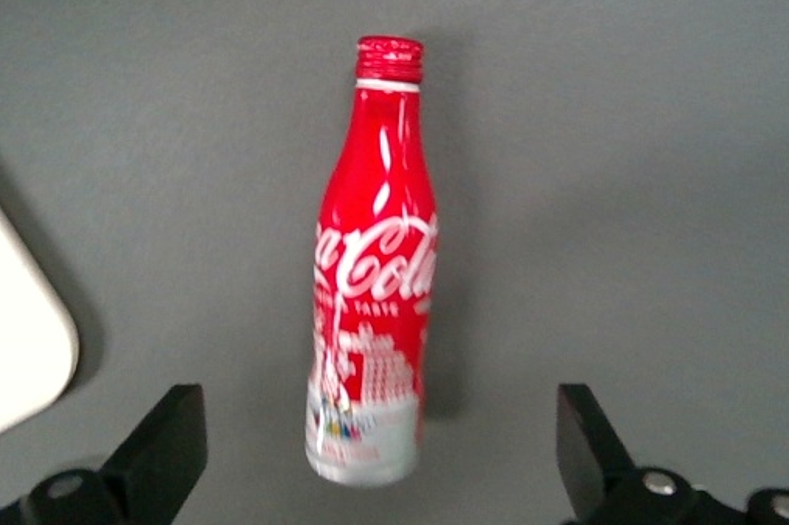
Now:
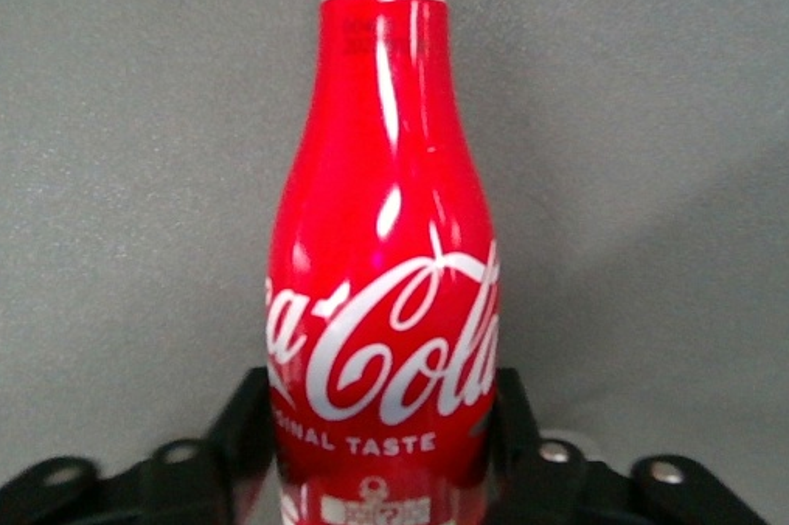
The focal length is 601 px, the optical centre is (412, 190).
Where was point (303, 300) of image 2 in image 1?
[337, 235]
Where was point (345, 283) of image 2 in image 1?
[357, 228]
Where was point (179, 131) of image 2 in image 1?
[265, 142]
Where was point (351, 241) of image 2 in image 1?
[362, 209]
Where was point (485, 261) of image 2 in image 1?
[428, 223]
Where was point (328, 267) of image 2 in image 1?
[349, 220]
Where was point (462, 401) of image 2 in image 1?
[412, 292]
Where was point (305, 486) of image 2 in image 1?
[331, 327]
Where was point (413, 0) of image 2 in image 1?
[402, 92]
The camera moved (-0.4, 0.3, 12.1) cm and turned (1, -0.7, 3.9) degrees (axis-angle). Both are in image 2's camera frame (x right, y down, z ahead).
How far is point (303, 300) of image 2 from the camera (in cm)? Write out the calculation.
Same point in image 1: (337, 235)
Lens distortion: small
Corrected for the turn = (337, 235) rotated by (-1, 0.7, -3.9) degrees = (348, 250)
Shift in y = 250 - 300 = -50 px
Pixels from centre = 250 - 190 = 60 px
Depth = (focal length · move down - pixels from centre · move ahead) / shift = (601 · 0.3 - 60 · 12.1) / (-50) = (180.3 - 726) / (-50) = -545.7 / (-50) = 10.9 cm
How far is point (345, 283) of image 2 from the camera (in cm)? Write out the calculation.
Same point in image 1: (357, 228)
Lens distortion: small
Corrected for the turn = (357, 228) rotated by (-1, 0.7, -3.9) degrees = (367, 242)
Shift in y = 242 - 283 = -41 px
Pixels from centre = 242 - 190 = 52 px
Depth = (focal length · move down - pixels from centre · move ahead) / shift = (601 · 0.3 - 52 · 12.1) / (-41) = (180.3 - 629.2) / (-41) = -448.9 / (-41) = 10.9 cm
